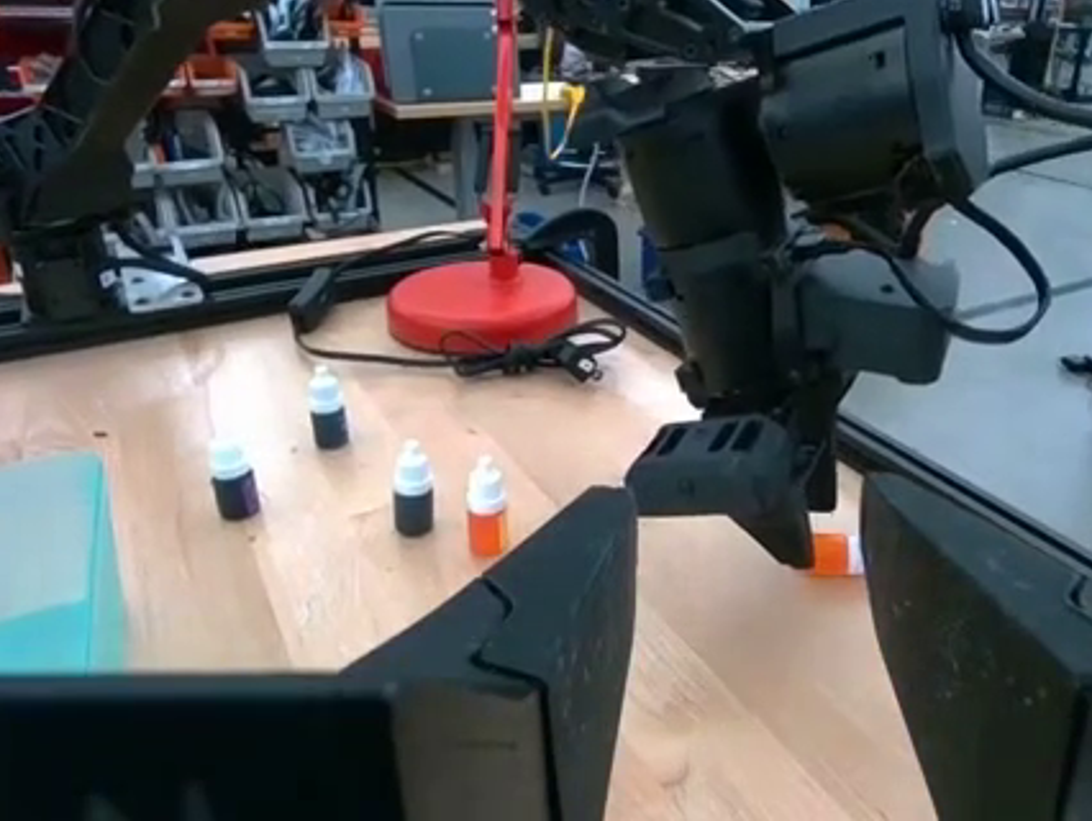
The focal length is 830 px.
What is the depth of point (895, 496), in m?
0.096
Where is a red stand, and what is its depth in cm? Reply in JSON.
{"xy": [498, 304], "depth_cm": 62.0}
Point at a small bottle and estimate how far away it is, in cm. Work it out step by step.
Pixel: (413, 473)
Edges: (412, 440), (412, 534)
Size in pixels = 534 − 440 = 94 px
Actual size ≈ 4.7 cm
Depth = focal length × actual size / size in pixels = 830 × 4.7 / 94 = 41.5 cm
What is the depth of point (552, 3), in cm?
29.9
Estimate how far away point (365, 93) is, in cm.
213.1
